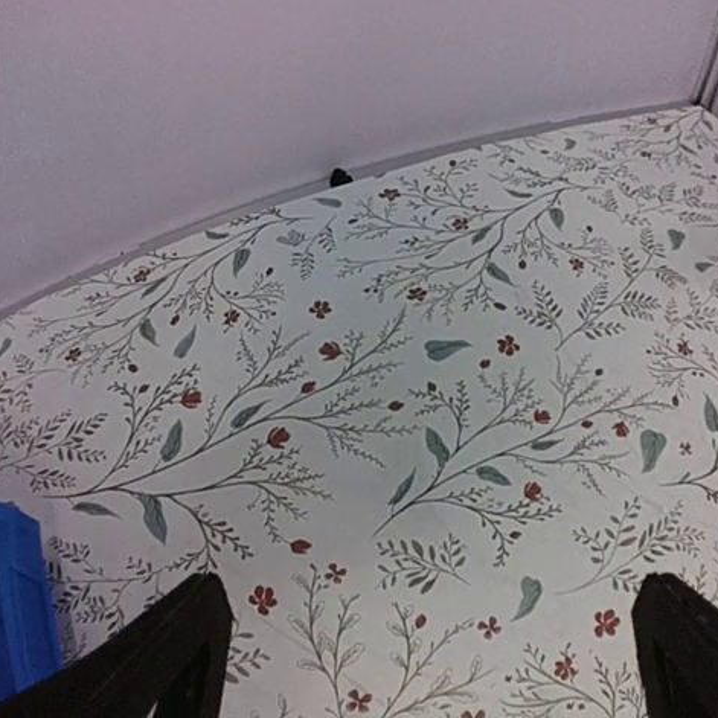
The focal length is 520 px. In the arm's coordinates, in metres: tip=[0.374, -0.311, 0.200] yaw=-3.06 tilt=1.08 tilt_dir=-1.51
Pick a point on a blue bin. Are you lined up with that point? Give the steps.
Blue bin: at (9, 595)
Spot straight below the gripper: (416, 651)
Gap right in the picture ≈ -0.226 m
Gap up in the picture ≈ -0.009 m (measured in the arm's xy plane; from this camera angle, the point appears above the landing spot)
Picture right, in the arm's axes = (cos(yaw), sin(yaw)) = (cos(-3.06), sin(-3.06)) = (-0.997, -0.082)
Picture up, in the arm's axes = (-sin(yaw), cos(yaw)) = (0.082, -0.997)
Move = gap right * picture right + gap up * picture up = -0.226 * (-0.997, -0.082) + (-0.009) * (0.082, -0.997) = (0.225, 0.028) m
New position = tip + move = (0.374, -0.311) + (0.225, 0.028) = (0.599, -0.283) m
Distance to move = sqrt(0.225^2 + 0.028^2) = 0.227 m
Lined up (within 0.02 m)? 0.227 >= 0.02, so no
